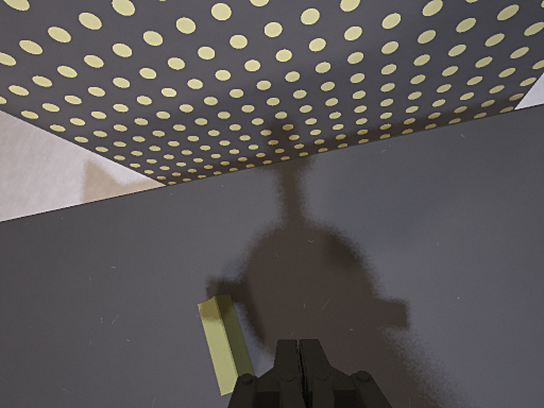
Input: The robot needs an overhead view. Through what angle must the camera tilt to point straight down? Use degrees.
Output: 23°
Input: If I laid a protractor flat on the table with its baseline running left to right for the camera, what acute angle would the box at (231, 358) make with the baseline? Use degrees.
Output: 69°
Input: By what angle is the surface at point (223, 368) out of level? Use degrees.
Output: 0°
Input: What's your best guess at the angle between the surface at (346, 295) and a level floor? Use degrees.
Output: 0°
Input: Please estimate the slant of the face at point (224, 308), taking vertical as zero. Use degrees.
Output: 1°
